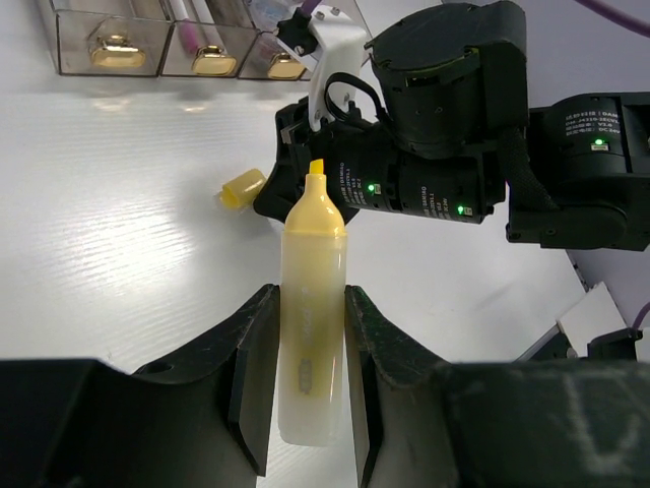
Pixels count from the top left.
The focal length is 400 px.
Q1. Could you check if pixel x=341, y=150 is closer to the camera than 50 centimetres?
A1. Yep.

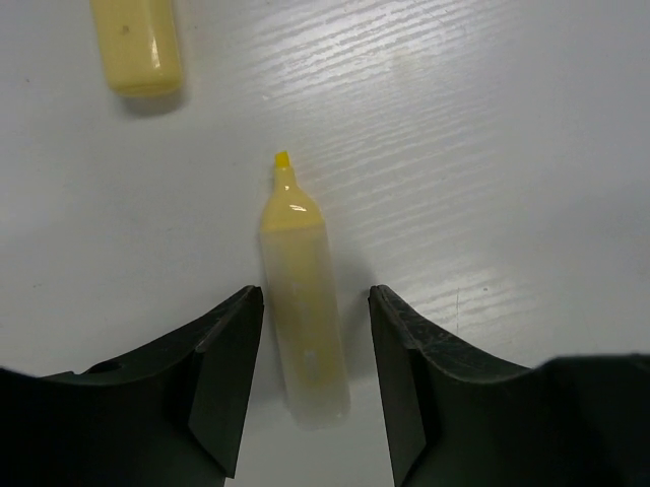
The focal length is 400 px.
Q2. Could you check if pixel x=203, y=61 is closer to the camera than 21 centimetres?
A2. Yep.

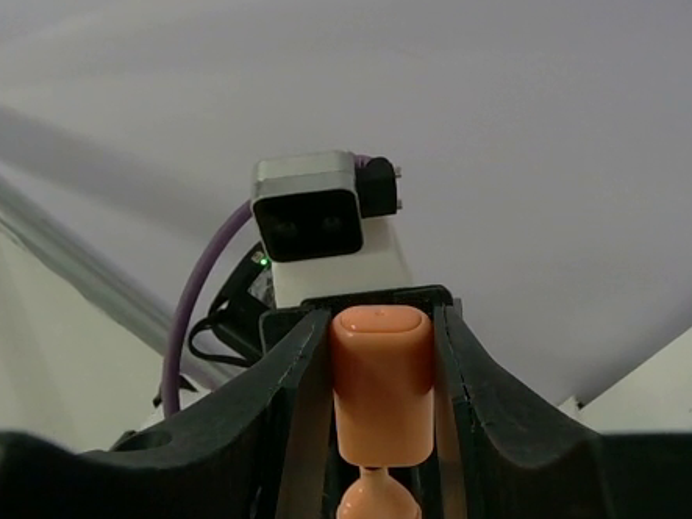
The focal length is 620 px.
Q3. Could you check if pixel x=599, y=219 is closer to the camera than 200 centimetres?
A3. Yep.

